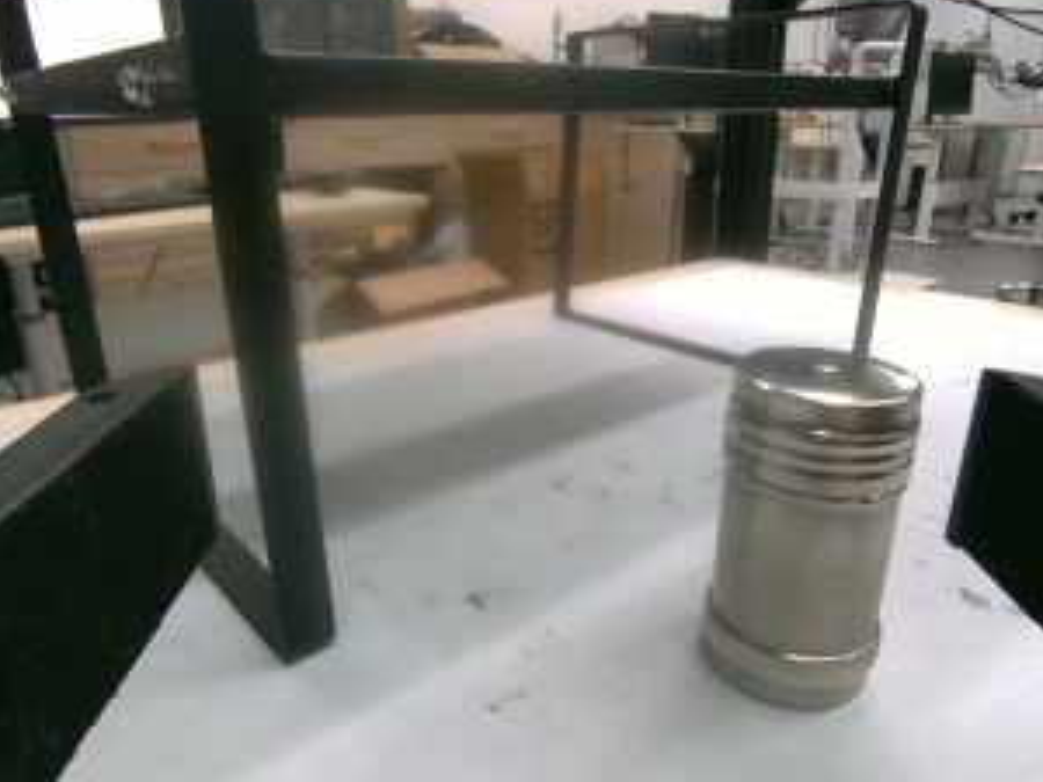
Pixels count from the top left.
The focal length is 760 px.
the round silver metal canister measured length - 84mm
estimated depth of the round silver metal canister - 155mm
